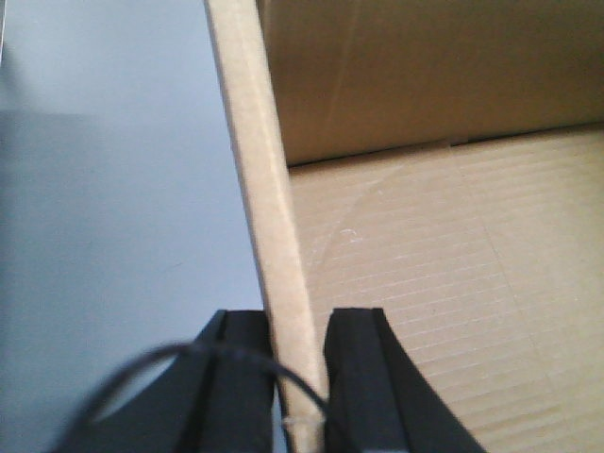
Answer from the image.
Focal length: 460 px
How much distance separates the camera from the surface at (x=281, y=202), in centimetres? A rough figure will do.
11
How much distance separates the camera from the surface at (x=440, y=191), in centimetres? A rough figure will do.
34
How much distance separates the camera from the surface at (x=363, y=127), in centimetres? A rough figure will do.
31
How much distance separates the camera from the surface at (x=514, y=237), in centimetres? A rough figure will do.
33
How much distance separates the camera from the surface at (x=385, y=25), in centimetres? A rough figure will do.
23
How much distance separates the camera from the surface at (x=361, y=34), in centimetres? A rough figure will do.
23
